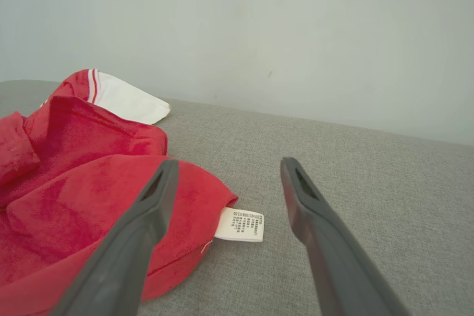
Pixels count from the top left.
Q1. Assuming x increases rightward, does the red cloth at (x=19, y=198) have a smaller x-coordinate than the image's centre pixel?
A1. yes

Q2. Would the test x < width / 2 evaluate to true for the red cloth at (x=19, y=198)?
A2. yes

